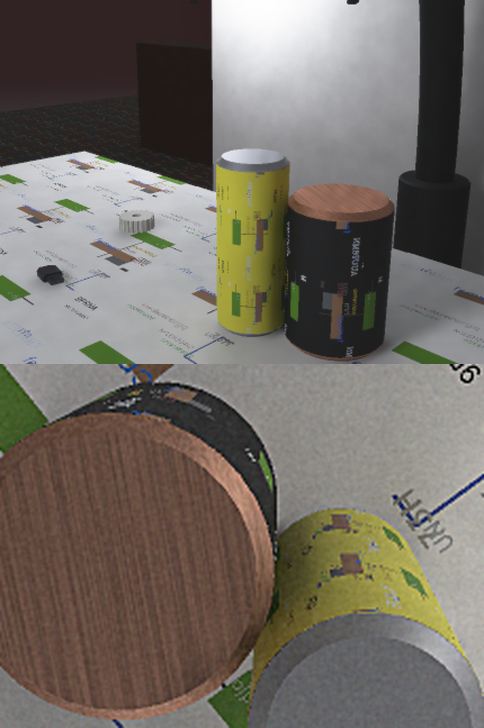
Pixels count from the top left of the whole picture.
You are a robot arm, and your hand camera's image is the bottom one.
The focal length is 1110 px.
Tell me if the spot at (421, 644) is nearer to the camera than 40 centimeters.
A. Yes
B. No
A.
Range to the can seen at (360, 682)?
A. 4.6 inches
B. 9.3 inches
B.
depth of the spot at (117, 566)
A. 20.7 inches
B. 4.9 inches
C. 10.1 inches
C.
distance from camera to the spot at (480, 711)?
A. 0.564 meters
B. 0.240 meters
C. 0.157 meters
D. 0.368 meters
B.
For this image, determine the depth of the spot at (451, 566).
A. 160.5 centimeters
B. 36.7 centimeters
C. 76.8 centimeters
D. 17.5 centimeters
B.
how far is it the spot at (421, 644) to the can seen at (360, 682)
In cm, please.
1.5 centimeters.
